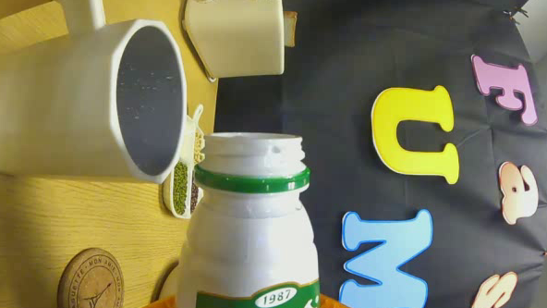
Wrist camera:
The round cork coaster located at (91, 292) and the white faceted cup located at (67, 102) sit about 190 millimetres from each other.
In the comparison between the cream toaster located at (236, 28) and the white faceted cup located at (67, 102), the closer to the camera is the white faceted cup.
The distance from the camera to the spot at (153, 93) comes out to 150 millimetres.
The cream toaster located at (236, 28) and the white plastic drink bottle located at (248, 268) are 457 millimetres apart.
